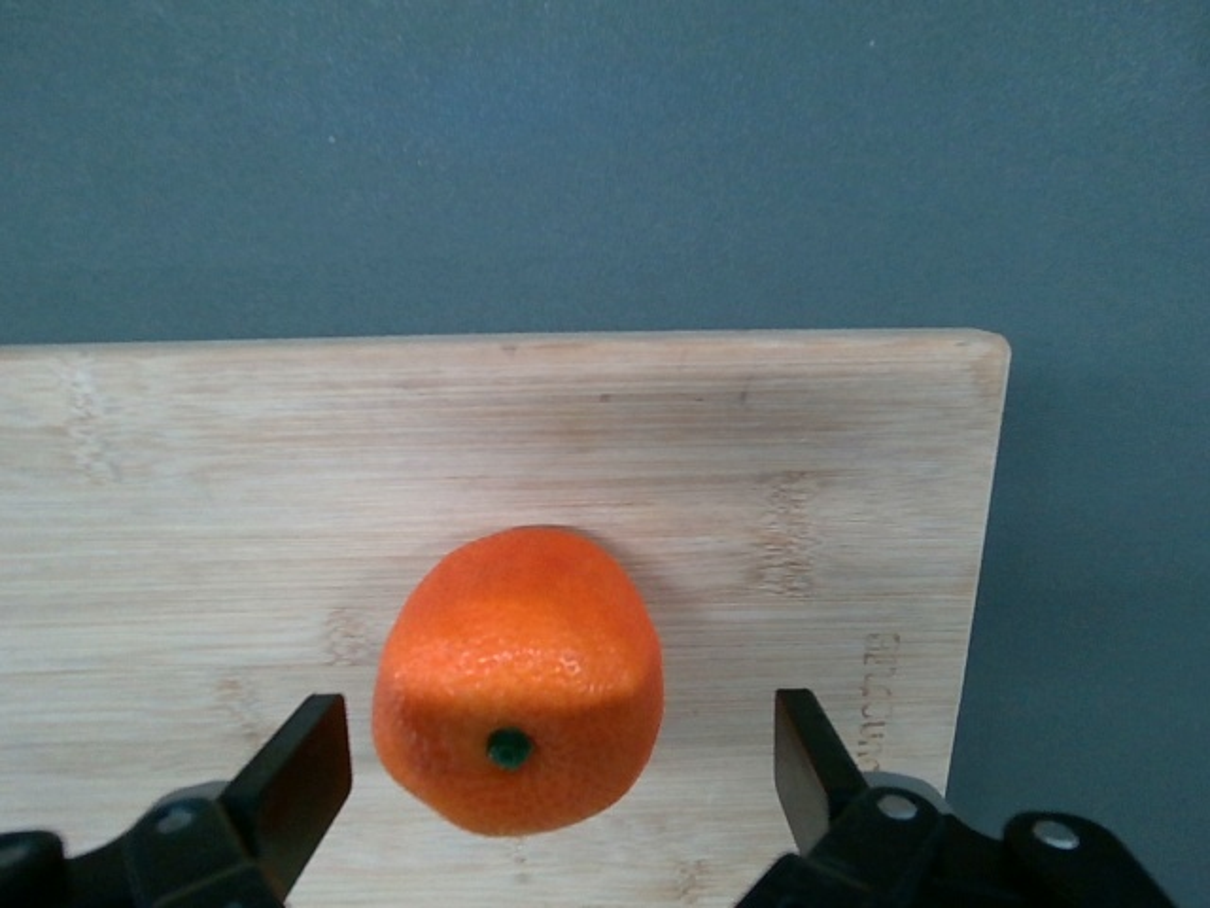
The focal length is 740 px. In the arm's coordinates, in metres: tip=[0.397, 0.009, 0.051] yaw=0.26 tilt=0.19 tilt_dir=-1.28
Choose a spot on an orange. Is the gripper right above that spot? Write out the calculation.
Orange: at (518, 691)
Going straight down, the gripper lands at: (564, 739)
Error right in the picture ≈ -0.008 m
Error up in the picture ≈ 0.018 m
Picture right, in the arm's axes = (cos(yaw), sin(yaw)) = (cos(0.26), sin(0.26)) = (0.966, 0.257)
Picture up, in the arm's axes = (-sin(yaw), cos(yaw)) = (-0.257, 0.966)
Move = error right × picture right + error up × picture up = -0.008 × (0.966, 0.257) + 0.018 × (-0.257, 0.966) = (-0.012, 0.015) m
Goal = tip + move = (0.397, 0.009) + (-0.012, 0.015) = (0.385, 0.024) m
Distance to move = √((-0.012)² + 0.015²) = 0.019 m
Lined up (within 0.02 m)? 0.019 < 0.02, so yes
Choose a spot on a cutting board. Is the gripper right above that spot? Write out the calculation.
Cutting board: at (229, 511)
Going straight down, the gripper lands at: (564, 739)
Error right in the picture ≈ -0.090 m
Error up in the picture ≈ 0.040 m
Picture right, in the arm's axes = (cos(yaw), sin(yaw)) = (cos(0.26), sin(0.26)) = (0.966, 0.257)
Picture up, in the arm's axes = (-sin(yaw), cos(yaw)) = (-0.257, 0.966)
Move = error right × picture right + error up × picture up = -0.090 × (0.966, 0.257) + 0.040 × (-0.257, 0.966) = (-0.097, 0.016) m
Goal = tip + move = (0.397, 0.009) + (-0.097, 0.016) = (0.300, 0.025) m
Distance to move = √((-0.097)² + 0.016²) = 0.098 m
Lined up (within 0.02 m)? 0.098 ≥ 0.02, so no
